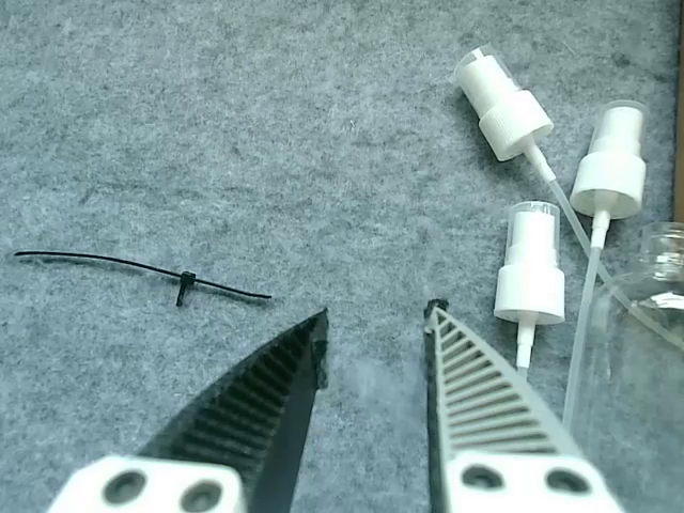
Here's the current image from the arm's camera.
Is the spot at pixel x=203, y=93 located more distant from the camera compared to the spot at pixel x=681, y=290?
yes
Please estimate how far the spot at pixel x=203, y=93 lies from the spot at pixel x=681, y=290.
about 7.8 inches
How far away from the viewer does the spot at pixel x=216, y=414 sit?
about 3.7 inches
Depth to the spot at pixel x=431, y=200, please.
about 7.6 inches
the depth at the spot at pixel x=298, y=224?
about 7.7 inches
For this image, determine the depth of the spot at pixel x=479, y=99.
about 7.3 inches
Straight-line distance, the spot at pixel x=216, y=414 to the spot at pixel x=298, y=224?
about 4.4 inches
